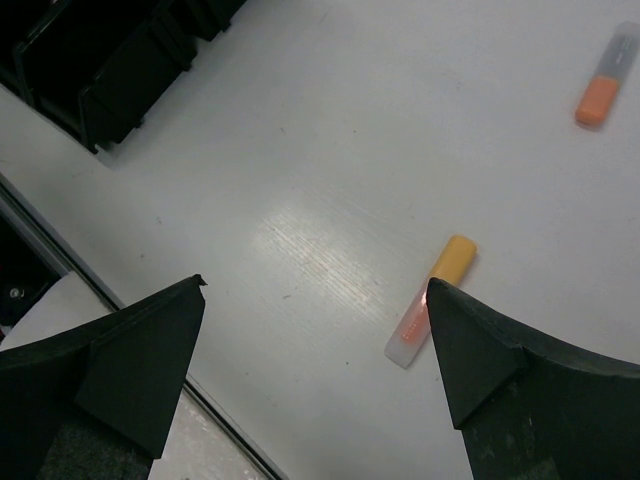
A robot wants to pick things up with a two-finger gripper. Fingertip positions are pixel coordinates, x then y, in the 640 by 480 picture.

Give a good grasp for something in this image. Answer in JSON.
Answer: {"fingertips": [[429, 249], [478, 276]]}

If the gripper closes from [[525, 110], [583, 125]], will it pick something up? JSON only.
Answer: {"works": false, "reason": "finger_hits_object"}

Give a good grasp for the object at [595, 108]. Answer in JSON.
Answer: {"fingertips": [[570, 91], [622, 107]]}

